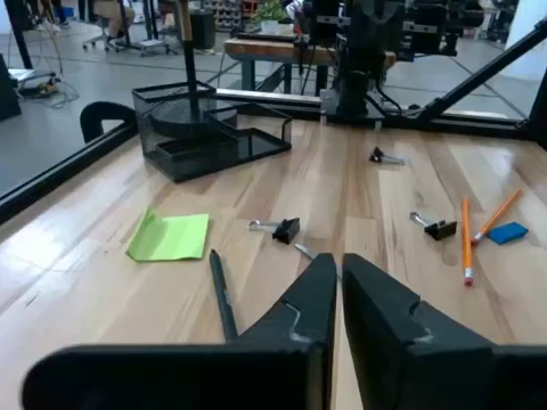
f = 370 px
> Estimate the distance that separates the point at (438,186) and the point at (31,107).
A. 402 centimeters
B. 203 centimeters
A
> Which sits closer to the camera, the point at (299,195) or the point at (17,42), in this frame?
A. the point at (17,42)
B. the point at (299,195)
B
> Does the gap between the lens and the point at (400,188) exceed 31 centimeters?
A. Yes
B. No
A
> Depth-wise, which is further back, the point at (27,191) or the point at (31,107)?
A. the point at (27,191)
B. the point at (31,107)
B
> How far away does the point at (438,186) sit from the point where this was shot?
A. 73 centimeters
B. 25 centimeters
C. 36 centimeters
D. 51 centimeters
D
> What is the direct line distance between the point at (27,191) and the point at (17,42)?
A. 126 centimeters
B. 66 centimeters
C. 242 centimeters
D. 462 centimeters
D
